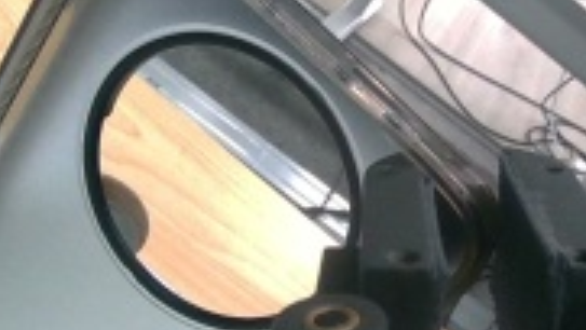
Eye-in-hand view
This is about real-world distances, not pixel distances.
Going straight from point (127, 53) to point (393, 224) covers 0.05 m.
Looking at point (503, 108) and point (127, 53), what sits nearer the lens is point (127, 53).
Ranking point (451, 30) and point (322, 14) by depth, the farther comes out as point (451, 30).
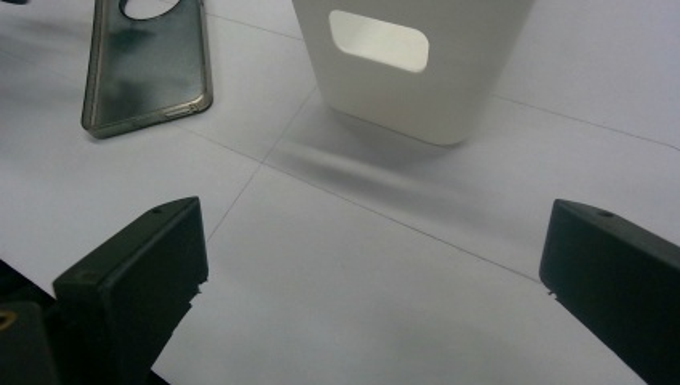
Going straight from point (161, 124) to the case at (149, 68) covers 0.05 m.
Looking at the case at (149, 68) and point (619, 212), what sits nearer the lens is point (619, 212).
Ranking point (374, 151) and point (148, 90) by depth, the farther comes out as point (148, 90).
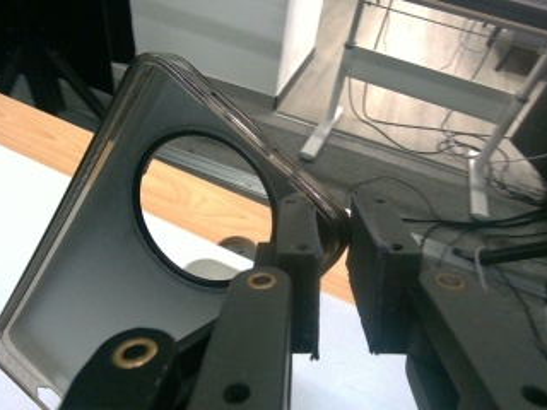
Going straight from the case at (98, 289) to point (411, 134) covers 1.96 m.
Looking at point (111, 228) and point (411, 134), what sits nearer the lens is point (111, 228).
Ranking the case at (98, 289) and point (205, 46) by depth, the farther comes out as point (205, 46).
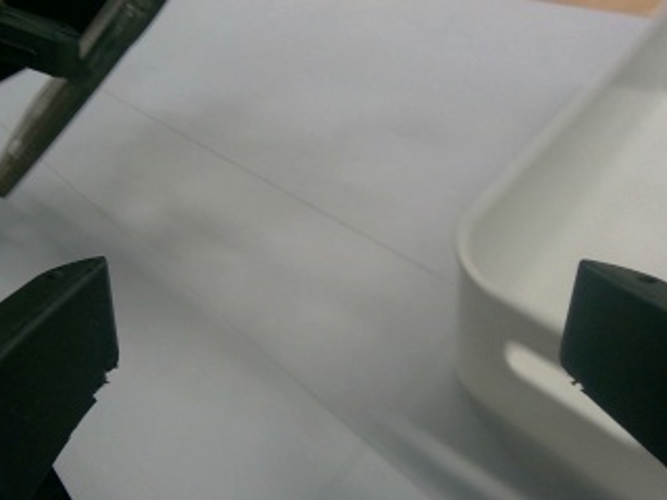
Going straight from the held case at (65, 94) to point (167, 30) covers 0.32 m.
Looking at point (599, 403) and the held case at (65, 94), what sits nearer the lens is point (599, 403).
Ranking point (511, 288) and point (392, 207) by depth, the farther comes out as point (392, 207).
